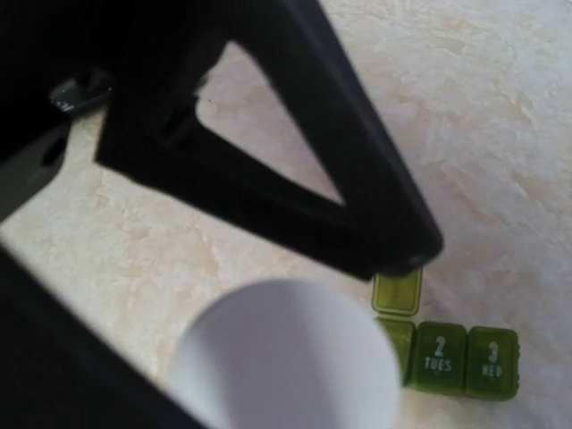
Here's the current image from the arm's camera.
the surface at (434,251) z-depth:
8.3 centimetres
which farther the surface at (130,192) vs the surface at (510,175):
the surface at (130,192)
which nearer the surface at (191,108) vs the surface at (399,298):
the surface at (191,108)
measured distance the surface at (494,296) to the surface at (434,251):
23.3 centimetres
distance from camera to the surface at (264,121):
42.7 centimetres
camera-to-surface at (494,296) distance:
28.1 centimetres
